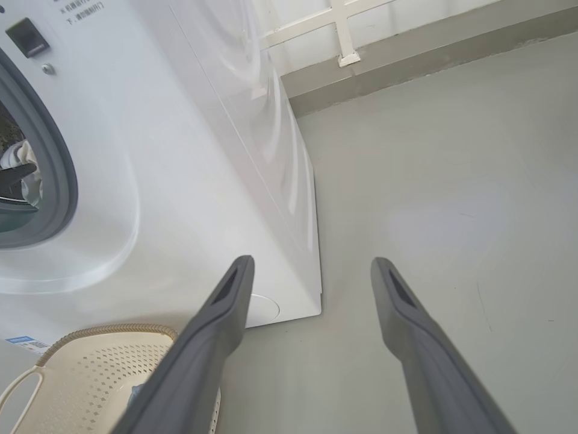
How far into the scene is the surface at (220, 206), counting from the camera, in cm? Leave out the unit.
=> 28.9
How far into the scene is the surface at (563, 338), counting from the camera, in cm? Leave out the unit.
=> 31.8
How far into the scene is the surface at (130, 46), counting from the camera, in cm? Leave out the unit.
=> 19.6
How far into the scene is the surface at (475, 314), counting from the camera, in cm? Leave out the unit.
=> 37.5
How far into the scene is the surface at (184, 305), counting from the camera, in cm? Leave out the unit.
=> 42.2
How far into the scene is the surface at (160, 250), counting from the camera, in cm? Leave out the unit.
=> 33.7
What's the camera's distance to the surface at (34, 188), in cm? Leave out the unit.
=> 36.5
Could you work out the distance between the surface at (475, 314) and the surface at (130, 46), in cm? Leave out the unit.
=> 45.8
